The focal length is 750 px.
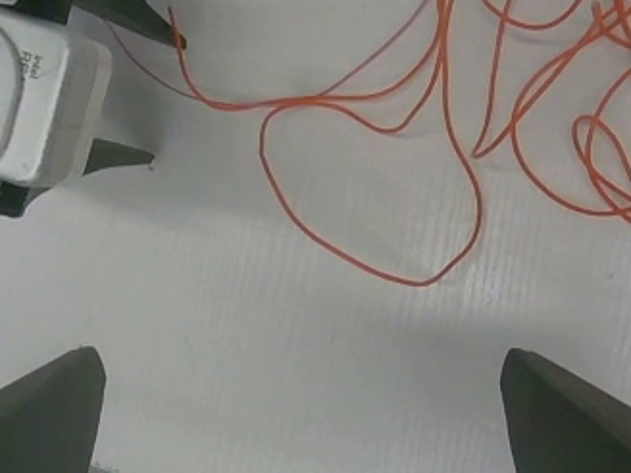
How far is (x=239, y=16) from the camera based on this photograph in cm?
36.3

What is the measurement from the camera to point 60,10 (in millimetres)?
224

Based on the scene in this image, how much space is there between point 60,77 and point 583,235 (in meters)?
0.21

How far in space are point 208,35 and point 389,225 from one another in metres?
0.13

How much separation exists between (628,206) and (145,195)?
8.62 inches

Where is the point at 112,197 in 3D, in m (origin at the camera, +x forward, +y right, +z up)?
(0.376, -0.101, 0.020)

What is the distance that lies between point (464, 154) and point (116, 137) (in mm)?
172

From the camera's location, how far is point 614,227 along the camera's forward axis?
0.992 feet

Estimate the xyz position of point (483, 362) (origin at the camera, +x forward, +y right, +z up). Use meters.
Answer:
(0.316, 0.071, -0.053)

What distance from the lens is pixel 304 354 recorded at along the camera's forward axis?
341 mm

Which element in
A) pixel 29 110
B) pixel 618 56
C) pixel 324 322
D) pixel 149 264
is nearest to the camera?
pixel 29 110

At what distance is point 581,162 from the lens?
1.012 ft

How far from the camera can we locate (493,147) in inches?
12.57

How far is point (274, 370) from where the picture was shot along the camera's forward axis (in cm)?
34.5

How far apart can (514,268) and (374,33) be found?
0.399ft

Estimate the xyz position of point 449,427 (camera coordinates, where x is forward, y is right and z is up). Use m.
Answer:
(0.320, 0.058, -0.082)

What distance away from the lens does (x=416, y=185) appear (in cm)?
32.9

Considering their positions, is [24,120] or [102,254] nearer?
[24,120]

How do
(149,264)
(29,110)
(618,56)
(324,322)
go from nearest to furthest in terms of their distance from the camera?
(29,110) < (618,56) < (324,322) < (149,264)

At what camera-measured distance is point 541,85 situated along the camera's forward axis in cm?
31.7

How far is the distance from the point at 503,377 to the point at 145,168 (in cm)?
25.6

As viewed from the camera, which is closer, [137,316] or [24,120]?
[24,120]

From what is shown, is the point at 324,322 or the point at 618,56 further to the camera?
the point at 324,322
